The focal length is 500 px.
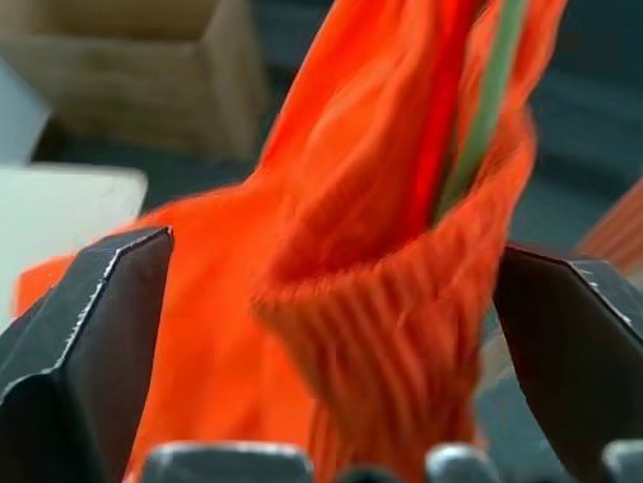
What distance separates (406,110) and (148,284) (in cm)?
5.3

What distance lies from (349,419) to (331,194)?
0.038 meters

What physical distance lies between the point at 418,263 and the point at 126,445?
5.1cm

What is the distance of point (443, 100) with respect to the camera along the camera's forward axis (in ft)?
0.273

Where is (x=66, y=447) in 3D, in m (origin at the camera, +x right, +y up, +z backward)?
(-0.033, -0.027, -0.064)

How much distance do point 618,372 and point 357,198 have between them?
4.5 centimetres

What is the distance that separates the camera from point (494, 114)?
76 mm

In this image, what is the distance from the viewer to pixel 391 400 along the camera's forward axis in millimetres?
81

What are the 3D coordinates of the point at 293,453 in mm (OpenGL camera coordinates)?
(-3, -24, -58)

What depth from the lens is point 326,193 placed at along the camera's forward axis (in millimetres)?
88

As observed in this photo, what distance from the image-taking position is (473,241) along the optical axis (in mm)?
76

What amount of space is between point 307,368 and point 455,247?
31 millimetres

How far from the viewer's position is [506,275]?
9.1 centimetres

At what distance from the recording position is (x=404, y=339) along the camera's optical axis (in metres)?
0.077

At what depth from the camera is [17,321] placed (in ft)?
0.212

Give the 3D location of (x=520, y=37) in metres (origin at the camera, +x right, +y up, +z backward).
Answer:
(0.030, 0.031, -0.076)

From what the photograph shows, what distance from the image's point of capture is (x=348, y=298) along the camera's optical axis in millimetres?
75

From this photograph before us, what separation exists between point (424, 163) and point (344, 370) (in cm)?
3.6
